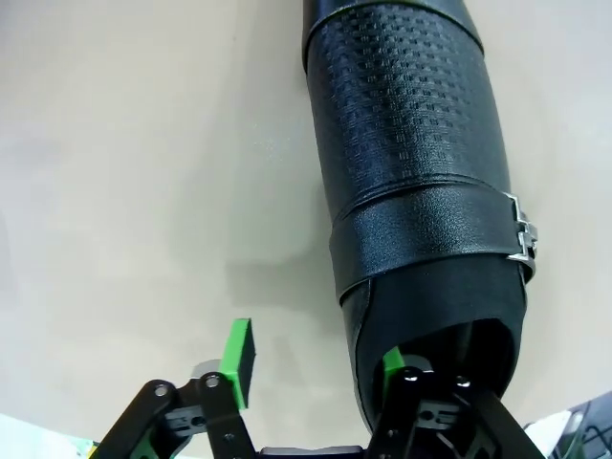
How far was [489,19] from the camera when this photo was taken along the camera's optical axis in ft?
0.467

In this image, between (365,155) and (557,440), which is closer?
(365,155)

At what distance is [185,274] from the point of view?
19.8 cm

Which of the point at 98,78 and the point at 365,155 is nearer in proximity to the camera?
the point at 365,155

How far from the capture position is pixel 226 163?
0.175 metres

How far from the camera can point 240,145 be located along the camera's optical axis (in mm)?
171

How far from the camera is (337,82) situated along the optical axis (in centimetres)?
11.7

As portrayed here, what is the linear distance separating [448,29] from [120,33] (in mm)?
166

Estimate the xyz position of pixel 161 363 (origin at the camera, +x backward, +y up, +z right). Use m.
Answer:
(-0.223, -0.092, -0.104)

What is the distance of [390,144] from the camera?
10.4 cm

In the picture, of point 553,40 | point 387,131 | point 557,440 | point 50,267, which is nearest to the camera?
point 387,131

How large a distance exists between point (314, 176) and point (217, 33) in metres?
0.090

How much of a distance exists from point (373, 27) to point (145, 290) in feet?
0.629

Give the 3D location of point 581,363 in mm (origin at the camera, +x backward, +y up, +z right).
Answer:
(-218, -112, 238)

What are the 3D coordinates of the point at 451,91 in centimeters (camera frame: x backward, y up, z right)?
(-10.4, 4.9, 4.9)

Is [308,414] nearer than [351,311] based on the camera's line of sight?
No

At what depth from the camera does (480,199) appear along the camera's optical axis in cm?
9.6

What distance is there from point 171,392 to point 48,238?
0.576 feet

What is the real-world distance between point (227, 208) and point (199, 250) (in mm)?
30

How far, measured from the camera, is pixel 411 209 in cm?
9.7

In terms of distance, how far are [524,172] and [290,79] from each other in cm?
13.9

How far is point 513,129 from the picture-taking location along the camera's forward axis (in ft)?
0.530

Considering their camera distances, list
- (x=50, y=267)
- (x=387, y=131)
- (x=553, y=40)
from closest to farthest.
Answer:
(x=387, y=131)
(x=553, y=40)
(x=50, y=267)
